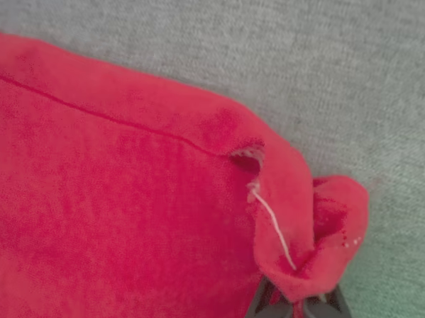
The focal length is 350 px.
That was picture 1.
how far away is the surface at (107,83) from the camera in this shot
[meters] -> 0.112 meters
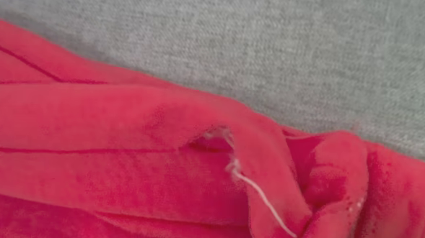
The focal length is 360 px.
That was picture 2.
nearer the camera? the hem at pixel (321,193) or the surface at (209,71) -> The hem at pixel (321,193)
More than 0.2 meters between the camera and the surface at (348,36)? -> No
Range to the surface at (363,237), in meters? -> 0.090 meters
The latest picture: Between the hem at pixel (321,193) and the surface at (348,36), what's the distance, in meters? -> 0.049 meters
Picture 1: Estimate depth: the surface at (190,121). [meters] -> 0.104 meters
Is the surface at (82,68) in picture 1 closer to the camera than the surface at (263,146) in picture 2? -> No
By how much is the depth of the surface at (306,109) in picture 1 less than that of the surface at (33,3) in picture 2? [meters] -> 0.037 meters
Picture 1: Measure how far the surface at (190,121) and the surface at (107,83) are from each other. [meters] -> 0.027 meters
